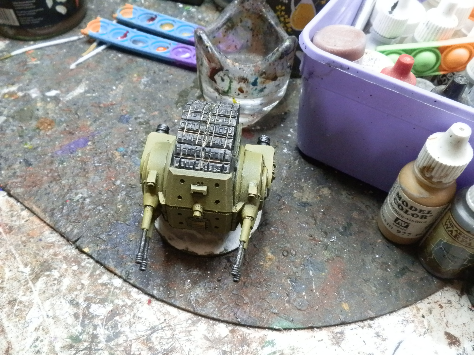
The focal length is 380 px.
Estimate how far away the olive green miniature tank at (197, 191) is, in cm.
19.9
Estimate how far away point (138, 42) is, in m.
0.31
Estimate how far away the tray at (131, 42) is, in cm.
31.6
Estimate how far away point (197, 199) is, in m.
0.17
